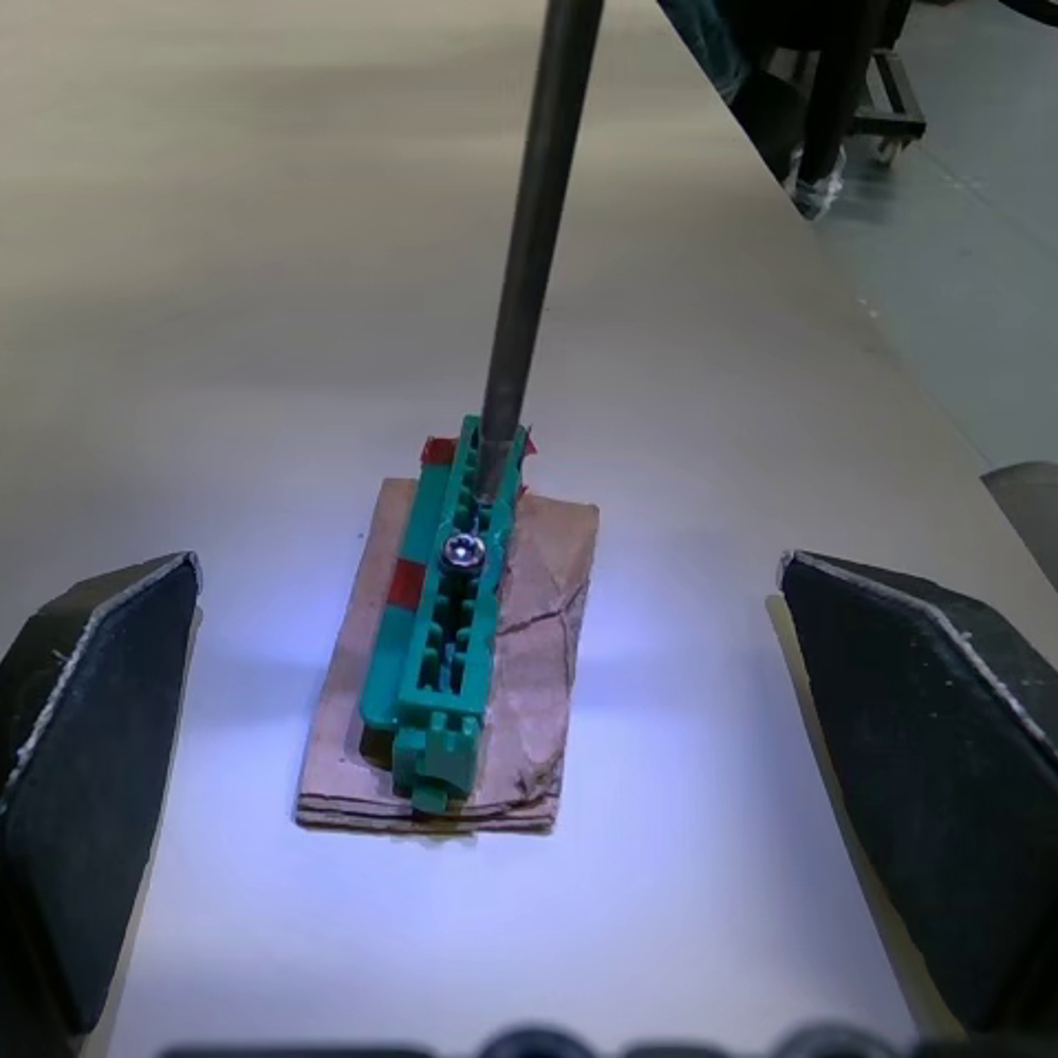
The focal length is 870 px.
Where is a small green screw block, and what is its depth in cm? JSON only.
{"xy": [433, 655], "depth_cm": 8.5}
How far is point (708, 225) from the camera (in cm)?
17.4
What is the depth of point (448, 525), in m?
0.095
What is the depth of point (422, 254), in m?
0.166
